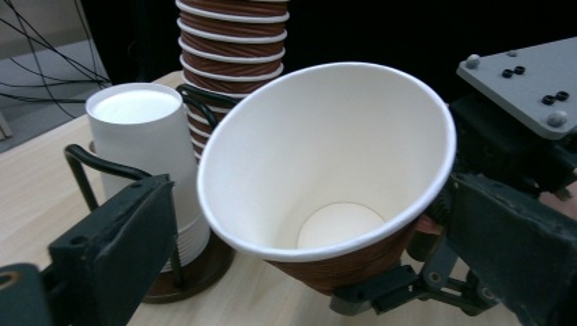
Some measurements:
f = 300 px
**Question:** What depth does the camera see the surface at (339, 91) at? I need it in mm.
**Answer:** 131 mm

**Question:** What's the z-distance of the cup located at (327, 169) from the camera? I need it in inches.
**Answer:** 6.2 in

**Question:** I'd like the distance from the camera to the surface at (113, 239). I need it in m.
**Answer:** 0.062 m

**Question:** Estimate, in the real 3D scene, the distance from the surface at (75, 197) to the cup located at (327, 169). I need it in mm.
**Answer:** 280 mm

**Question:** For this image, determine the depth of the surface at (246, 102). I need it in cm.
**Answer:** 12.7 cm

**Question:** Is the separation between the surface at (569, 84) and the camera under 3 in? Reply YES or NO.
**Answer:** NO

